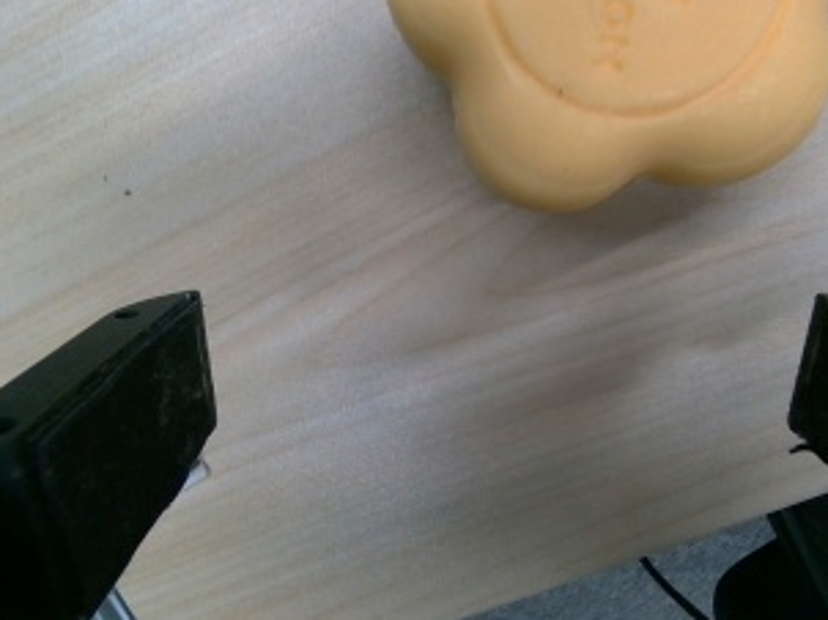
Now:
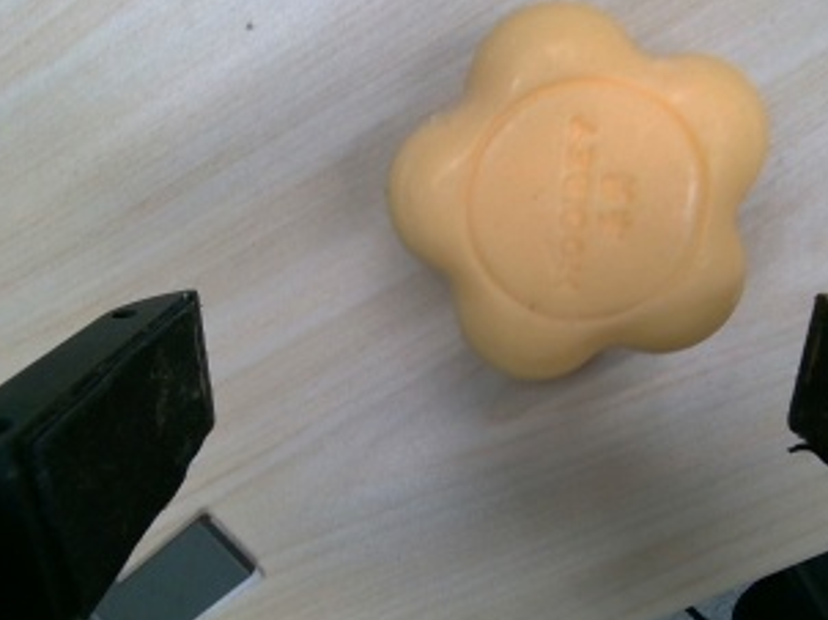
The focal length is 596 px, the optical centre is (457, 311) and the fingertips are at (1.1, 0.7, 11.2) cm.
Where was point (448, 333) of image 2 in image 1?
[445, 184]
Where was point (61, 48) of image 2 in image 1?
out of view
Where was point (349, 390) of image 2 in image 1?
[323, 250]
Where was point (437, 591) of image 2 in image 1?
[411, 502]
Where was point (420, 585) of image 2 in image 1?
[392, 495]
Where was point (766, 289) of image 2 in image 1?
out of view
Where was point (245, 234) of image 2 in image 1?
[209, 48]
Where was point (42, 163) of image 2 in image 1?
out of view
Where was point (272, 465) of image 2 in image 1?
[228, 338]
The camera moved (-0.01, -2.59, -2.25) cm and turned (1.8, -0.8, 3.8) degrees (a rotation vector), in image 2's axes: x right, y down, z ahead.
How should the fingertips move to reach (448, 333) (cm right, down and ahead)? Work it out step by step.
Same point in image 1: (445, 184)
Lens distortion: small
Corrected for the turn = (445, 184) rotated by (-1.8, 0.8, -3.8) degrees = (446, 204)
Shift in y = 204 - 333 = -129 px
Pixels from centre = 204 - 311 = -107 px
Depth = (focal length * move down - pixels from centre * move ahead) / shift = (596 * (-2.59) - (-107) * (-2.25)) / (-129) = (-1543.64 - 240.75) / (-129) = -1784.39 / (-129) = 13.8 cm
Right of the camera = (x - centre x) * depth / focal length = (448 - 457) * 13.8 / 596 = -0.2 cm
Down from the camera = (y - centre y) * depth / focal length = (333 - 311) * 13.8 / 596 = 0.5 cm
Offset = (right, down, depth) - fingertips = (-0.2, 0.5, 13.8) - (1.1, 0.7, 11.2) = (-1.3, -0.2, 2.6) cm
Between the fingers? no
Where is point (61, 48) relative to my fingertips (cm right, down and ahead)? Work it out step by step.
Same point in image 1: out of view, so can't triangulate
Depth by eye ≈ 13.2 cm
Right of the camera = (x - centre x) * depth / focal length = (61 - 457) * 13.2 / 596 = -8.8 cm
Down from the camera = (y - centre y) * depth / focal length = (48 - 311) * 13.2 / 596 = -5.8 cm
Offset = (right, down, depth) - fingertips = (-8.8, -5.8, 13.2) - (1.1, 0.7, 11.2) = (-9.9, -6.5, 2.0) cm
Between the fingers? no
